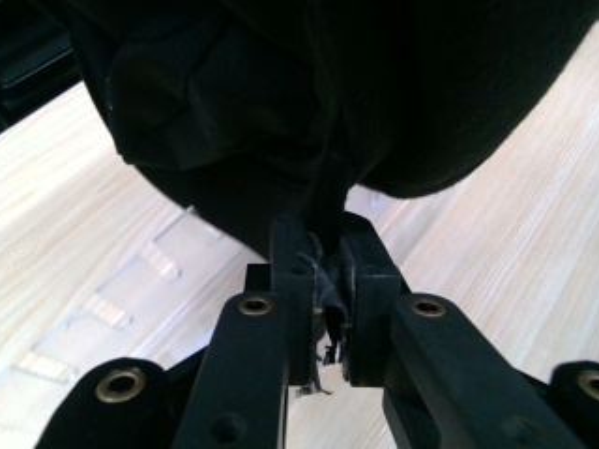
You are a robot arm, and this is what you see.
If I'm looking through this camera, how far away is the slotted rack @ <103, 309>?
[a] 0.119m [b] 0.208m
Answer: [b] 0.208m
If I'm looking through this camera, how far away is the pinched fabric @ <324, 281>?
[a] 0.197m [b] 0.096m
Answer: [b] 0.096m
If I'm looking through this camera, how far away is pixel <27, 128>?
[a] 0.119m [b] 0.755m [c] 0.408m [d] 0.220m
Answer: [c] 0.408m
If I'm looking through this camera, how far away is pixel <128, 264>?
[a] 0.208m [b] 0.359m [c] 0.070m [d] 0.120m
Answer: [a] 0.208m
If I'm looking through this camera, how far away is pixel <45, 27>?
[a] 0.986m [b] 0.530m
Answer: [a] 0.986m
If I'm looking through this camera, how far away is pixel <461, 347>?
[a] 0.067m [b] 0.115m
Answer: [a] 0.067m
